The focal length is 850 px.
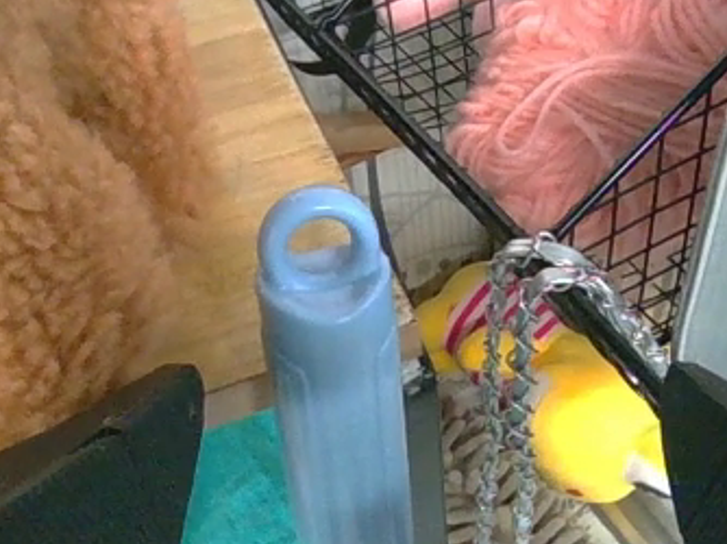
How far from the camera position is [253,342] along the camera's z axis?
18.4 centimetres

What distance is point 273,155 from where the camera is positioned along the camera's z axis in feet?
0.750

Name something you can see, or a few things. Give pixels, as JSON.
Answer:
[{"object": "pale blue plastic handle", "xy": [336, 462]}]

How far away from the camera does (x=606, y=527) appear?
0.540 m

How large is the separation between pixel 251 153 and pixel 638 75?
124mm

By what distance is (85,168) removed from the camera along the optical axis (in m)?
0.150

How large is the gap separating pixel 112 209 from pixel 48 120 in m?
0.018

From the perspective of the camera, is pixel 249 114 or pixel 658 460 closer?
pixel 249 114

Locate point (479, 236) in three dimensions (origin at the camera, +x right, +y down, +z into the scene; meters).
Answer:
(0.089, -0.027, 0.643)

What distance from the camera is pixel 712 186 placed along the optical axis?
0.162 meters

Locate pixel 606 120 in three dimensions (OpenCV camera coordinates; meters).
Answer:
(0.077, -0.048, 0.263)

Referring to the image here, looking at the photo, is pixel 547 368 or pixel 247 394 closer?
pixel 247 394

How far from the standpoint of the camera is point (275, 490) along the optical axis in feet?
0.947

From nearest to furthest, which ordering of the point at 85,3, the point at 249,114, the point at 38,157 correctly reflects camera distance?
the point at 38,157 → the point at 85,3 → the point at 249,114

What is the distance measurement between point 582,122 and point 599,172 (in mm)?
17

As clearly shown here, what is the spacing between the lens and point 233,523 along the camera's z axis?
0.282 meters

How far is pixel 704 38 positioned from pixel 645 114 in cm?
3.0

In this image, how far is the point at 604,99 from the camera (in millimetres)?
263
